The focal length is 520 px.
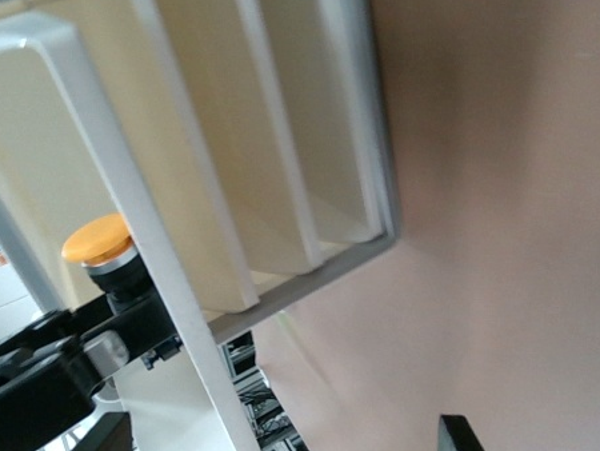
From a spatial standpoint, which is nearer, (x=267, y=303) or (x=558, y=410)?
(x=558, y=410)

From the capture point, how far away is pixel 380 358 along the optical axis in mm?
649

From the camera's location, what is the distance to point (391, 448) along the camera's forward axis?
29.89 inches

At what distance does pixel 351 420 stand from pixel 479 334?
537mm

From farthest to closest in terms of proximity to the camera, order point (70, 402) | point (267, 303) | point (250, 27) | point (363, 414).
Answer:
point (363, 414) → point (267, 303) → point (250, 27) → point (70, 402)

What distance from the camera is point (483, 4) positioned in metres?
0.292

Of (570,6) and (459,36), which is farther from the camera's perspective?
(459,36)

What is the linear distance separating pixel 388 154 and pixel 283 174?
93 millimetres

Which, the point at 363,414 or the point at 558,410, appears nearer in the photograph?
the point at 558,410

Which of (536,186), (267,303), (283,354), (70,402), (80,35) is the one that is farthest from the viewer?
(283,354)

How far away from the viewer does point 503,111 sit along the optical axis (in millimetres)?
309

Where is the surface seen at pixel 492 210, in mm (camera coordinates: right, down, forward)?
(133, -10, 352)

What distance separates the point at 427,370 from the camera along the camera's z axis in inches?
21.39

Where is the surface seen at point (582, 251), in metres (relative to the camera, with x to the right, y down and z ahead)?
(0.165, 0.015, 0.296)

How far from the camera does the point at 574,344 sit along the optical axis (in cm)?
33.1

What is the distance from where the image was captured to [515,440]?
441mm

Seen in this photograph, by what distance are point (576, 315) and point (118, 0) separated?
0.343 m

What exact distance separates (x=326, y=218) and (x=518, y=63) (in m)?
0.247

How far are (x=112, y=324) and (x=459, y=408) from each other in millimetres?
372

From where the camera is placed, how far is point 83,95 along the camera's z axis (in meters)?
0.177

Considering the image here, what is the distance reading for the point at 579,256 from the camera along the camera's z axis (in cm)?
30.0

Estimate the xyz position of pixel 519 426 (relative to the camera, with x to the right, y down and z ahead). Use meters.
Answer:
(0.188, 0.172, 0.428)

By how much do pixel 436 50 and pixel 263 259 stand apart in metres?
0.232
